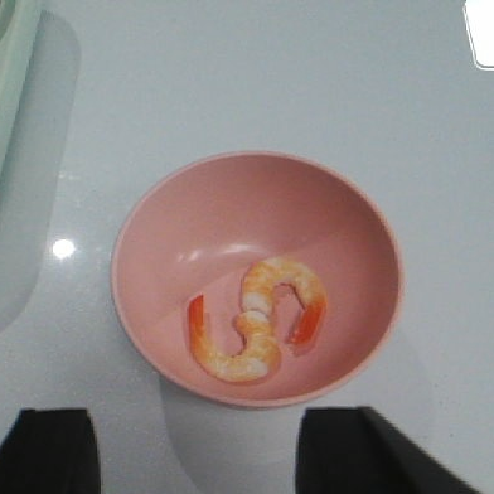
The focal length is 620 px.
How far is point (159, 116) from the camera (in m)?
0.412
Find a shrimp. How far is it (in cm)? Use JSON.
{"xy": [255, 362], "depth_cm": 29.6}
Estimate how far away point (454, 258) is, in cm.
34.5
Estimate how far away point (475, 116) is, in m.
0.394
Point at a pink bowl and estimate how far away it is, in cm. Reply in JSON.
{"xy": [232, 211], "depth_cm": 32.5}
